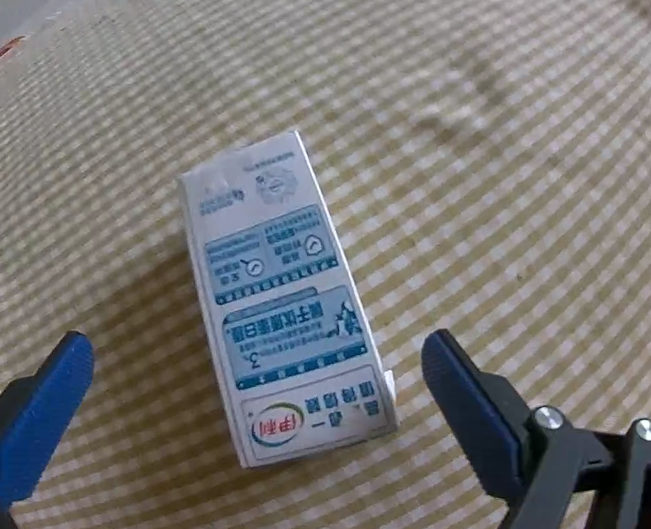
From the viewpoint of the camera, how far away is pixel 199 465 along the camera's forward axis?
0.15 meters

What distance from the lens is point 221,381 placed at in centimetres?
12.3

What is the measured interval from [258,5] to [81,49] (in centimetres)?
14.4

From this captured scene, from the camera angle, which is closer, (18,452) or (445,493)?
(18,452)

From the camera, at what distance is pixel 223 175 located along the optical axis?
0.14 m

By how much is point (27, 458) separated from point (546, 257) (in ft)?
0.62

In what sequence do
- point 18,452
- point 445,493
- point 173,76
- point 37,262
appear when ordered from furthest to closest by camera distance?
1. point 173,76
2. point 37,262
3. point 445,493
4. point 18,452

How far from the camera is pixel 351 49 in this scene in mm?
197

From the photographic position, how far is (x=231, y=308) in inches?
5.06

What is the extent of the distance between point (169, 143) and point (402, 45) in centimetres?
13.7

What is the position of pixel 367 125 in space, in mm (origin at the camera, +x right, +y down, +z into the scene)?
(21, -64, 183)

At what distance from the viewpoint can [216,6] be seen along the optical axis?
222 mm

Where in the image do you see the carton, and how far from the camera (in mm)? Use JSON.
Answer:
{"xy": [280, 306], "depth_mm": 127}

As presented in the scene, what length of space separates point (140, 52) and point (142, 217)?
0.12m

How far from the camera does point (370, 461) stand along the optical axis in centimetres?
14.5

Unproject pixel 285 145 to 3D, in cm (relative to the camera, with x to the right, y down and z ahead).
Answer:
(-1.4, -4.3, 14.3)

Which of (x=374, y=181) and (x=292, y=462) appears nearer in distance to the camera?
(x=292, y=462)

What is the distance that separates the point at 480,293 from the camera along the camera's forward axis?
0.16m
